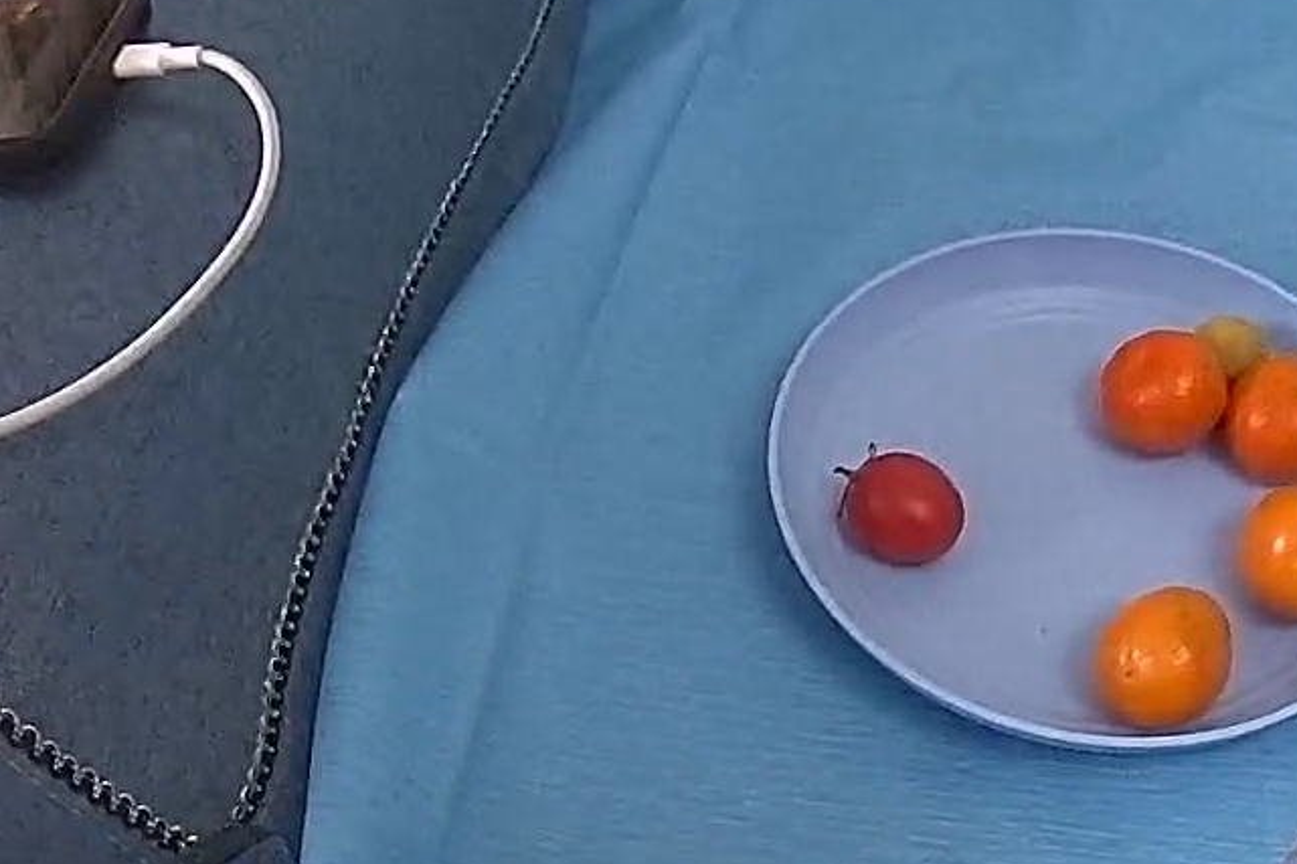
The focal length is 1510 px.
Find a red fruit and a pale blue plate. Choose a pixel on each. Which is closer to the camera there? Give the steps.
Red fruit: at (897, 506), depth ≈ 42.1 cm
Pale blue plate: at (943, 385), depth ≈ 46.9 cm
Compare the depths: 42.1 < 46.9
Answer: red fruit
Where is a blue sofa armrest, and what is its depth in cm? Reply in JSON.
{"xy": [134, 425], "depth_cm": 32.6}
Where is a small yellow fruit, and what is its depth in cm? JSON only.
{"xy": [1231, 338], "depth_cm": 45.8}
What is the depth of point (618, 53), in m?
0.62
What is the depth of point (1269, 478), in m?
0.44
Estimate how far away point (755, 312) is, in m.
0.50
